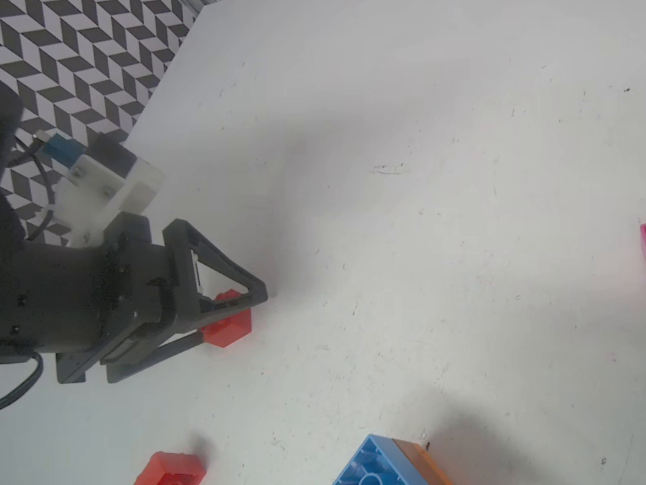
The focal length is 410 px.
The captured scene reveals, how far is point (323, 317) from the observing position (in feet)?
0.95

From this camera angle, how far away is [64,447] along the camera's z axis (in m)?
0.41

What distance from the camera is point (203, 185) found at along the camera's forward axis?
46.9cm

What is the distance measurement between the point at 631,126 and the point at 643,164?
0.087 ft

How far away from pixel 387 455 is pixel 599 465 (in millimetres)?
95

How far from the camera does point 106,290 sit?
261 mm

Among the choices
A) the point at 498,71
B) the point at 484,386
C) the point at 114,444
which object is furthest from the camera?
the point at 114,444

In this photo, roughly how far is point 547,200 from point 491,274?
53 millimetres

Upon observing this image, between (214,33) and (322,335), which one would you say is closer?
(322,335)

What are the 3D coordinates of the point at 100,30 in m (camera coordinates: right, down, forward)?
(-0.303, -0.277, 0.700)

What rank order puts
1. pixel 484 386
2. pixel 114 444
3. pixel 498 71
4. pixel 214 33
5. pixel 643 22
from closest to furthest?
1. pixel 484 386
2. pixel 643 22
3. pixel 498 71
4. pixel 114 444
5. pixel 214 33

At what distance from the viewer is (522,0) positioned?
0.31 meters

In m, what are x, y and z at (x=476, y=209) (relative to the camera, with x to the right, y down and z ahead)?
(0.100, -0.019, 0.251)

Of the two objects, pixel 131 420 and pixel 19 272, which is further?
pixel 131 420

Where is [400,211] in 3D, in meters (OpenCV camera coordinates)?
(0.058, -0.020, 0.289)

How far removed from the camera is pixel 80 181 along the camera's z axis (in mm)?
299

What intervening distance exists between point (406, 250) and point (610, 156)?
0.13m

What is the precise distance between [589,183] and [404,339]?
0.14 meters

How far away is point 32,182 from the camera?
2.154 ft

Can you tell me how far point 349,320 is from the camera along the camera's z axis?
0.902ft

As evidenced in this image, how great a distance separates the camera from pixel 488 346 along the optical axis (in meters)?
0.21

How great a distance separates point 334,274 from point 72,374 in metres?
0.17

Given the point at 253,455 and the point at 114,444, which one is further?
the point at 114,444
